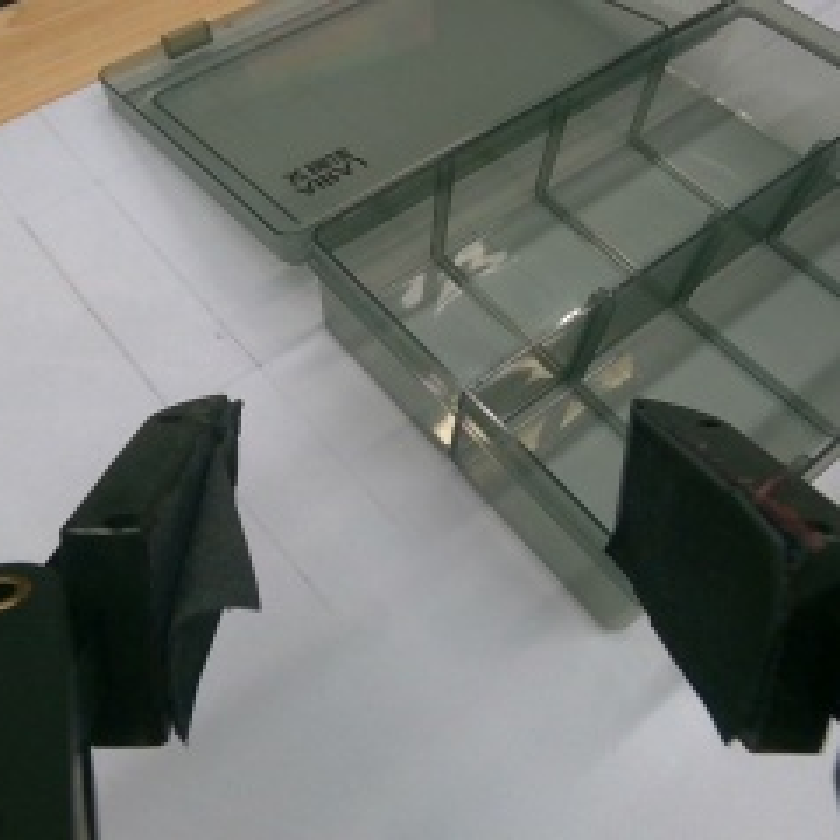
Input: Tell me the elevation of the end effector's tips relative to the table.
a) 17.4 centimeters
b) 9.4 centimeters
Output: b) 9.4 centimeters
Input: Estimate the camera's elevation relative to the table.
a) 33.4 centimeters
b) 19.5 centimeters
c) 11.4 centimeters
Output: b) 19.5 centimeters
